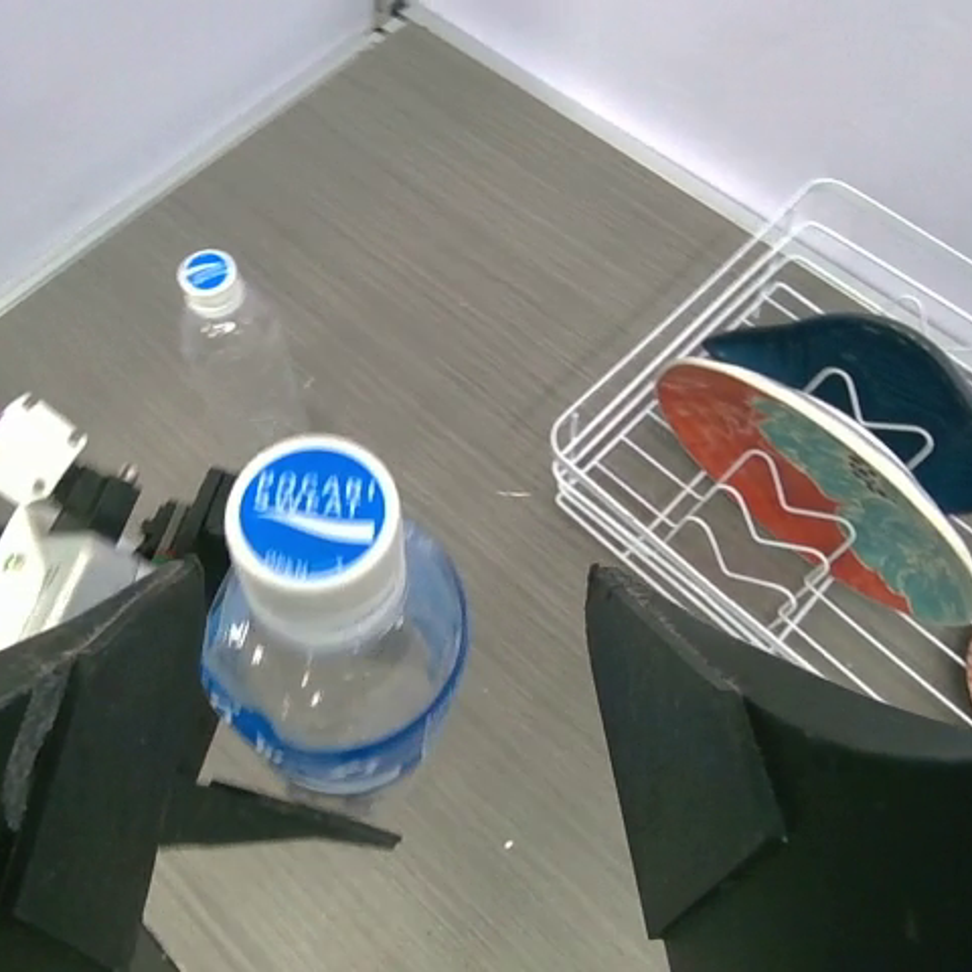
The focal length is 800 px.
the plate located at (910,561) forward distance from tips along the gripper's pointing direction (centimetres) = 17.5
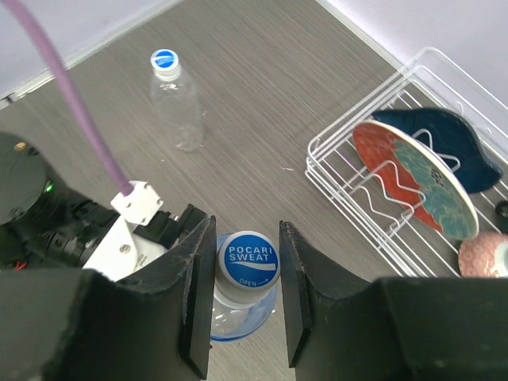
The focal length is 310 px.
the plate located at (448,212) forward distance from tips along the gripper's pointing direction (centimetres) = 17.0
